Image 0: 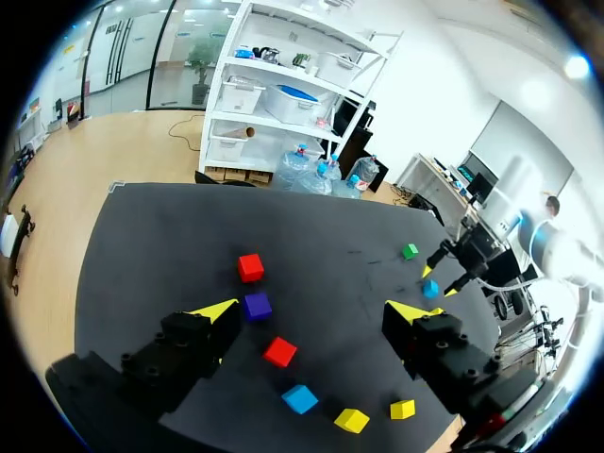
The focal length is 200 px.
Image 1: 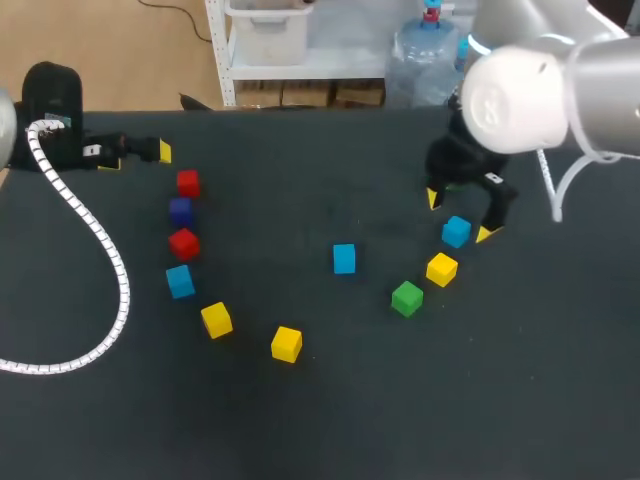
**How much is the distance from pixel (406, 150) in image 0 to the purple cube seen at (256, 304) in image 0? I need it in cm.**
about 291.2 cm

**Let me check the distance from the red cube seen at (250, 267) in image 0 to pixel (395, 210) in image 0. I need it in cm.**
about 56.4 cm

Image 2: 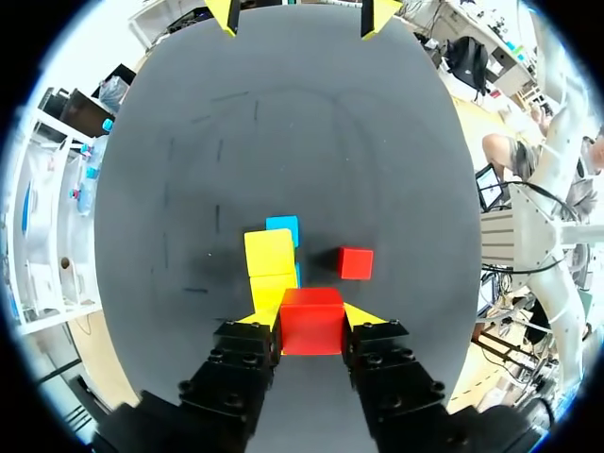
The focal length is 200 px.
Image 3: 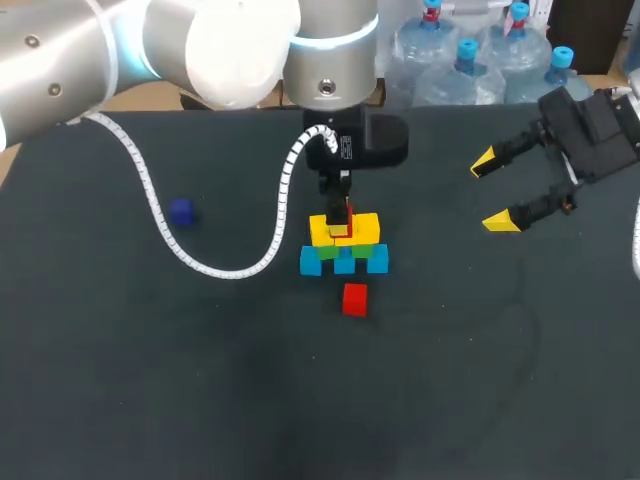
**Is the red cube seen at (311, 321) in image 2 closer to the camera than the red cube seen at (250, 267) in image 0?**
yep

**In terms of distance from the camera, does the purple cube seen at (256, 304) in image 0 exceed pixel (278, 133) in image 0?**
nope

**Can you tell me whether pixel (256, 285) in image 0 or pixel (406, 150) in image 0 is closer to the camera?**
pixel (256, 285) in image 0

